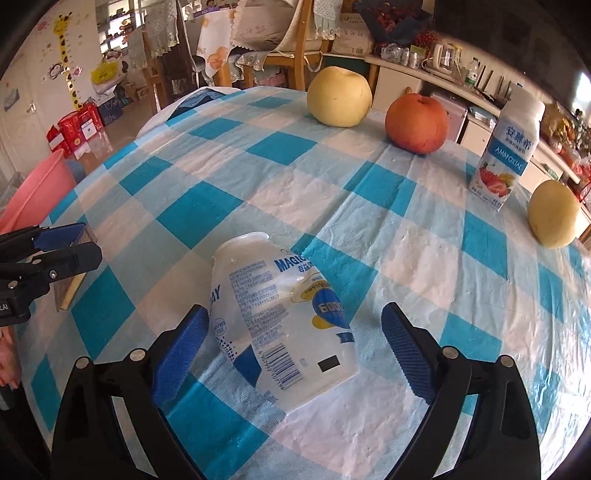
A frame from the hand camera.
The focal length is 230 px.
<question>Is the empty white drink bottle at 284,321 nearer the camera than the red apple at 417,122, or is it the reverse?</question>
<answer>the empty white drink bottle</answer>
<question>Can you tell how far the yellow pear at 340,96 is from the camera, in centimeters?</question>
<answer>20.7 cm</answer>
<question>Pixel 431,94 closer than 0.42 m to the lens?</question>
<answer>no</answer>
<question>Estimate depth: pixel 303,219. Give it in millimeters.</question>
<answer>160 mm</answer>
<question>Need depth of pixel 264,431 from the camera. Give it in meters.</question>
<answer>0.081 m</answer>
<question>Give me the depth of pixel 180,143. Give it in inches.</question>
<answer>9.4 in</answer>
